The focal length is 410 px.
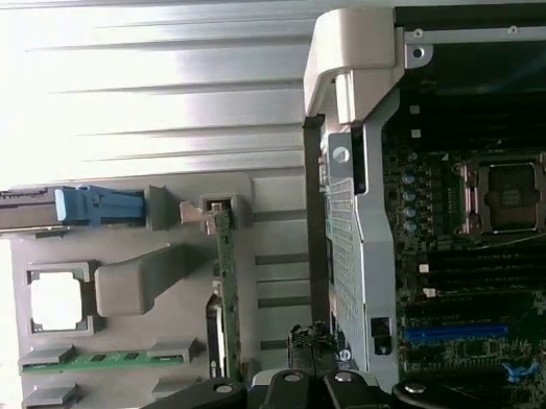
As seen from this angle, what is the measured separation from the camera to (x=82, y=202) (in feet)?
0.745

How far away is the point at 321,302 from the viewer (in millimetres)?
361

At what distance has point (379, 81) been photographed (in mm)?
211

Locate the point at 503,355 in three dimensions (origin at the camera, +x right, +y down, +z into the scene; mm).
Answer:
(209, 136, 354)

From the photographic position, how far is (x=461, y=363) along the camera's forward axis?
35.5cm

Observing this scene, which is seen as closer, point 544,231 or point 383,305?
point 383,305

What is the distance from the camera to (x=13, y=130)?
0.384 meters

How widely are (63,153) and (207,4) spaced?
0.617ft

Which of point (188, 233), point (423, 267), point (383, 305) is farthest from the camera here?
point (188, 233)

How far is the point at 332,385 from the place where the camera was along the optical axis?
10.5 centimetres

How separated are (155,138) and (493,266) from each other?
1.064ft

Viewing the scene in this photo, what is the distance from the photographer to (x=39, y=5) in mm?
385

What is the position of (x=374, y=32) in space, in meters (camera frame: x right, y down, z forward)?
(0.051, -0.087, 0.208)

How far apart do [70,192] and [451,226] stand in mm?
297

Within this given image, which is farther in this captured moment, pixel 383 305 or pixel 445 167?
pixel 445 167

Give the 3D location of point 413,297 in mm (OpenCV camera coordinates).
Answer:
(125, 83, 355)

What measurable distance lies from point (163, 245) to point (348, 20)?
24.9 centimetres

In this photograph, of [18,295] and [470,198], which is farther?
[18,295]

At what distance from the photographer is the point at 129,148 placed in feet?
1.249

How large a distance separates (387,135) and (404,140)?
0.050ft

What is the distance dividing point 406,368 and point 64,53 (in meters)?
0.419

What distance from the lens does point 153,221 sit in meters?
0.341

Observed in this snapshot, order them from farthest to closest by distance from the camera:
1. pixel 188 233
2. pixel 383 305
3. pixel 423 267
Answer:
pixel 188 233
pixel 423 267
pixel 383 305
